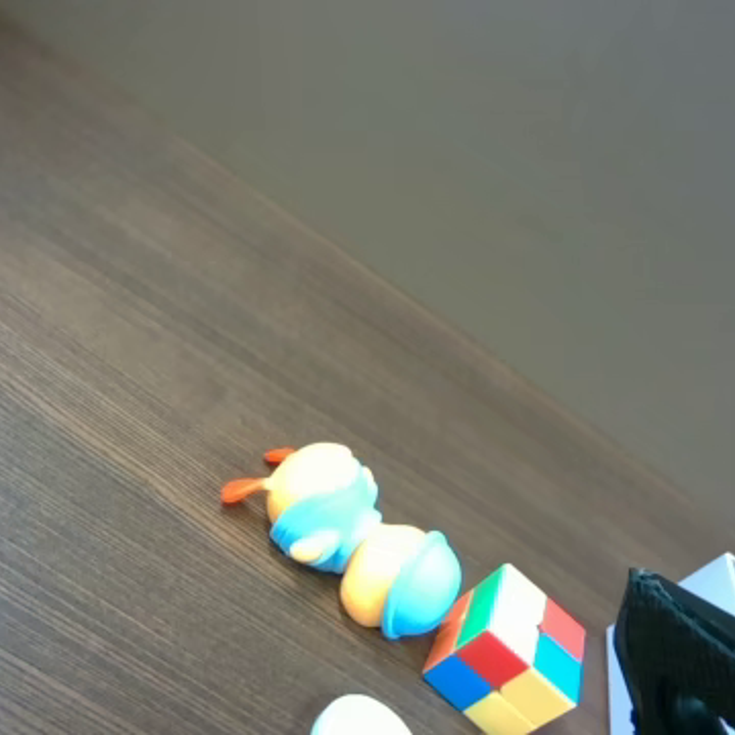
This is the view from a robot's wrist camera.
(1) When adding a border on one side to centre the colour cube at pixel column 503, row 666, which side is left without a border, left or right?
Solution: Left
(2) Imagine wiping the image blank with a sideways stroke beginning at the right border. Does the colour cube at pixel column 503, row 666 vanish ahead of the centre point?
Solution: Yes
